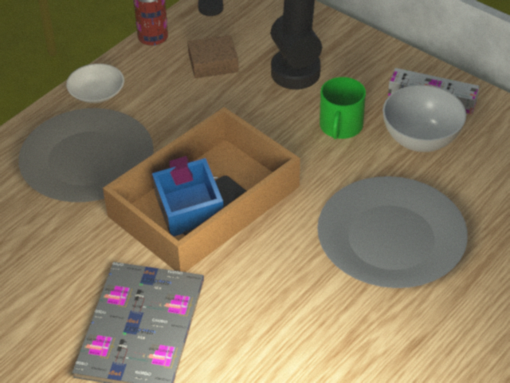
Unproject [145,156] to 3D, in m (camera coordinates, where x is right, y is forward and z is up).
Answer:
(-0.209, 2.153, 0.066)

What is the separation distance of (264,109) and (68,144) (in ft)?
1.29

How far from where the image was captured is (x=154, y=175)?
201.6cm

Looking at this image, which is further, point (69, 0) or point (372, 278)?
point (69, 0)

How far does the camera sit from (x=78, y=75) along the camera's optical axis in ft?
7.60

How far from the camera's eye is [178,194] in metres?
2.07

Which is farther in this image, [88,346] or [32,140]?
[32,140]

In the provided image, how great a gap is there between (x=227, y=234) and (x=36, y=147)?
0.44 m

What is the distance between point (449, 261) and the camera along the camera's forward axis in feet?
6.42

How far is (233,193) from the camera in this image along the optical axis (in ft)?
6.85

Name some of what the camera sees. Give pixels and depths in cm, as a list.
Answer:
- bin [187,198]: 206.7 cm
- plate [82,153]: 217.6 cm

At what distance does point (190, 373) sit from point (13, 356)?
0.30 m

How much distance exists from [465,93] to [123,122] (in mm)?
678

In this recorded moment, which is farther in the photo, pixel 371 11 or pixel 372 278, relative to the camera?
pixel 371 11

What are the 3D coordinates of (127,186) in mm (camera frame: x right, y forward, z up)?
(-231, 2047, 9)

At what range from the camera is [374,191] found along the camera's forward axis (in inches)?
81.92

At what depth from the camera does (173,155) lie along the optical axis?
6.889 ft

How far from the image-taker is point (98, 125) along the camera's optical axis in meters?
2.22
